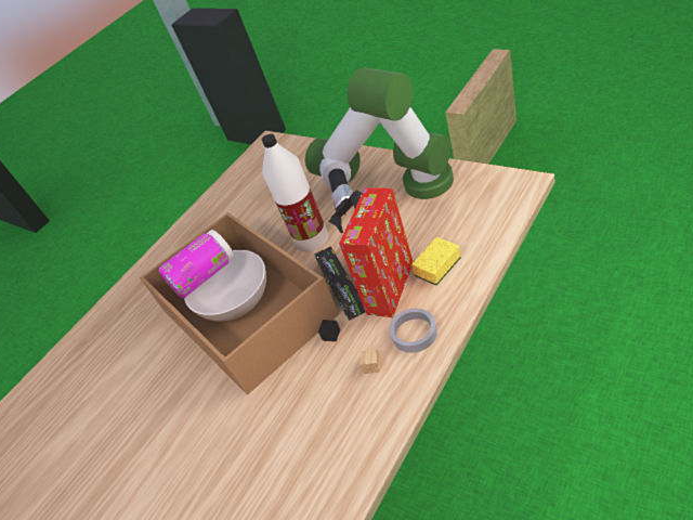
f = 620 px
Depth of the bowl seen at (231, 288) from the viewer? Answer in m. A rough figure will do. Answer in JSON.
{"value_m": 1.5}
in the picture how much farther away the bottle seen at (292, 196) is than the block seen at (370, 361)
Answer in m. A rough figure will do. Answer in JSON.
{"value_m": 0.2}
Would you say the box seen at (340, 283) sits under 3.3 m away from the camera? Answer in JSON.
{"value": true}
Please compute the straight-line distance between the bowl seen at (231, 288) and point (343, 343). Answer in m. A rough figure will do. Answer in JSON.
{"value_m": 0.4}
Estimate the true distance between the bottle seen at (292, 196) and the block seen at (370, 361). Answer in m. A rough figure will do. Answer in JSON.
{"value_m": 0.4}
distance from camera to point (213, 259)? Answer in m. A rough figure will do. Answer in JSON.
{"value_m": 1.4}
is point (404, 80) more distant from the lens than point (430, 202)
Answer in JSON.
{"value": false}
